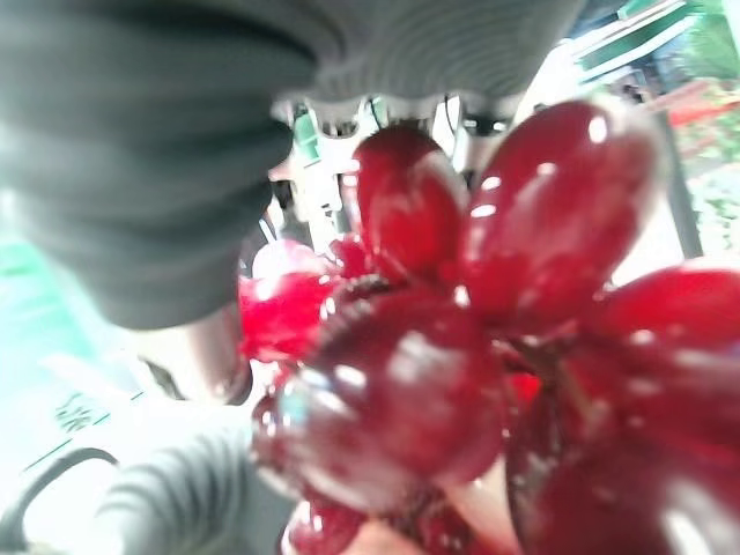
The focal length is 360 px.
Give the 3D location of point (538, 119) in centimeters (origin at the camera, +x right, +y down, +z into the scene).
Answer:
(3.9, -3.7, 7.7)

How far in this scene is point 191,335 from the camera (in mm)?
89

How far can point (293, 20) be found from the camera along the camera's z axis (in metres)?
0.052

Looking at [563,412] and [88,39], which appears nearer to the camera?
[88,39]

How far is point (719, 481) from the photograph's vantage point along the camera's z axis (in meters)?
0.064

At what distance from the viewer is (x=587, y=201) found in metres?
0.073

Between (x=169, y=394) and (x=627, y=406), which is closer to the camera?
(x=627, y=406)

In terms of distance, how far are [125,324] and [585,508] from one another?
110mm

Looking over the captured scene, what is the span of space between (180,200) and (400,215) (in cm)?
6.4

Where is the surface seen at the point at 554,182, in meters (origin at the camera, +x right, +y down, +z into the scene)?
(0.040, -0.022, 0.072)

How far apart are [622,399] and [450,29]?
79 mm

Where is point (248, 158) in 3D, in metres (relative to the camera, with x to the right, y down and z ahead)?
(-0.018, -0.023, 0.062)

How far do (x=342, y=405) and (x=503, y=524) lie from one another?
0.088 meters

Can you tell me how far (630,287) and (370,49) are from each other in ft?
0.241

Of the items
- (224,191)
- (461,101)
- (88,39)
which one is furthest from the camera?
(461,101)

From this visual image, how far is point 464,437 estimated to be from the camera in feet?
0.270

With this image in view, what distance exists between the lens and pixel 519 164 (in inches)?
2.97

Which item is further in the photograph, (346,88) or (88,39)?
(346,88)

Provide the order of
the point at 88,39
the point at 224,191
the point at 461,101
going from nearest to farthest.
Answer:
the point at 88,39 < the point at 224,191 < the point at 461,101

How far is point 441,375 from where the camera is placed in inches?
3.17

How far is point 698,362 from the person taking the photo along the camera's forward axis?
0.222 ft

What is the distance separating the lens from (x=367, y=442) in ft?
0.291
